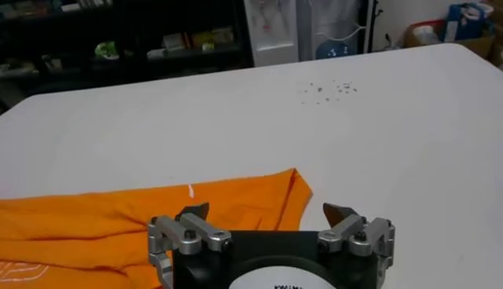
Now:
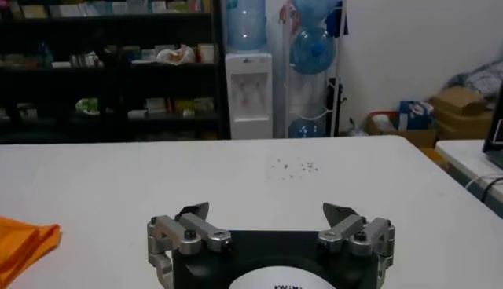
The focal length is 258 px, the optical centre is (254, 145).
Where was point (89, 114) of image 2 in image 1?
[110, 59]
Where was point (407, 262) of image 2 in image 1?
[463, 181]
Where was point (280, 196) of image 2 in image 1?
[315, 122]
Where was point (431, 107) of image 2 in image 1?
[491, 9]
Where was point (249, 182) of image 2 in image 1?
[280, 110]
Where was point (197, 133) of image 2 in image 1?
[219, 68]
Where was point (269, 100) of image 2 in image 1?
[294, 22]
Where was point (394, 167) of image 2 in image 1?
[448, 80]
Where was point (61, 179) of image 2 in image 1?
[93, 122]
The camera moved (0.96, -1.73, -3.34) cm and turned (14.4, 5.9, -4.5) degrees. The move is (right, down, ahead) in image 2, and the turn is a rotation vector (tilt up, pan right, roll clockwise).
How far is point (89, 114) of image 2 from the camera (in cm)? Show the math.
Same point in image 1: (110, 59)
Lens distortion: small
Corrected for the turn = (110, 59) rotated by (-14.4, -5.9, 4.5) degrees = (87, 112)
Shift in x = 87 - 89 = -2 px, too small to triangulate
Depth by eye: about 186.2 cm
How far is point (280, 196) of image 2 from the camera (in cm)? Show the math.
Same point in image 1: (315, 122)
Lens distortion: small
Corrected for the turn = (315, 122) rotated by (-14.4, -5.9, 4.5) degrees = (287, 191)
Shift in x = 287 - 280 = 7 px, too small to triangulate
Depth by eye: about 49.2 cm
